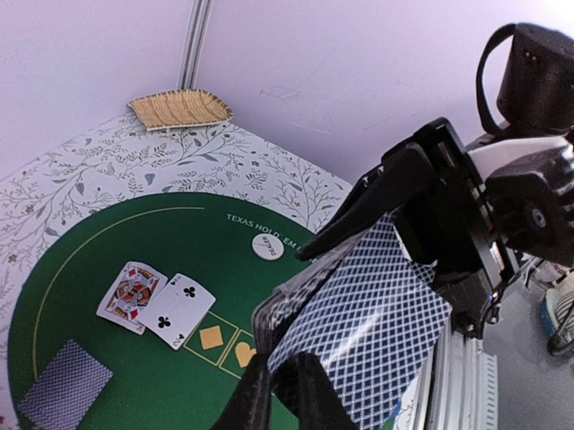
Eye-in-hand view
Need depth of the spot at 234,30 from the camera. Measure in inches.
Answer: approx. 24.2 in
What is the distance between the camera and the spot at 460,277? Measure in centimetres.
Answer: approx. 13.5 cm
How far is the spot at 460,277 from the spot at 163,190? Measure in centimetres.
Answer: approx. 43.7 cm
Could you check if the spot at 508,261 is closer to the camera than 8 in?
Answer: yes
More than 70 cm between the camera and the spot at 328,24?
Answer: no
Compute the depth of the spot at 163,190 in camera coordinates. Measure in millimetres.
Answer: approx. 462 mm
